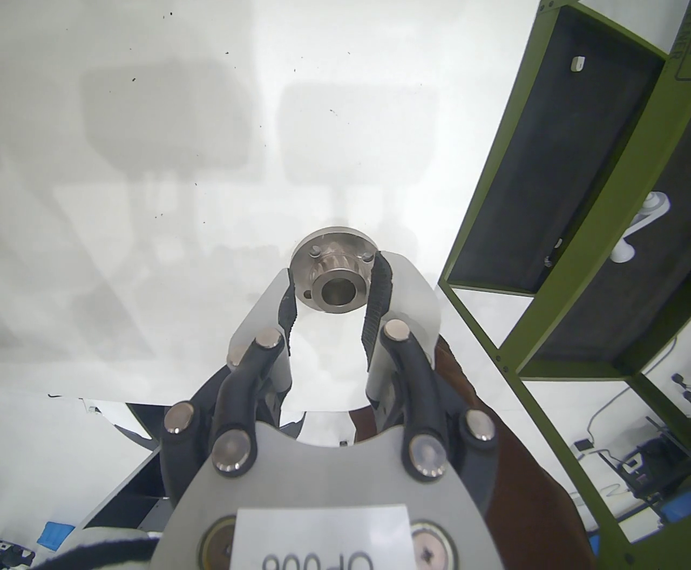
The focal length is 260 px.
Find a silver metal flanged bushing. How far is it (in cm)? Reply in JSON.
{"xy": [332, 264], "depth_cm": 13.5}
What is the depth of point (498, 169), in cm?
59.2
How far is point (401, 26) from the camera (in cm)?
9.6
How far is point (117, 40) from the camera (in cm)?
9.5
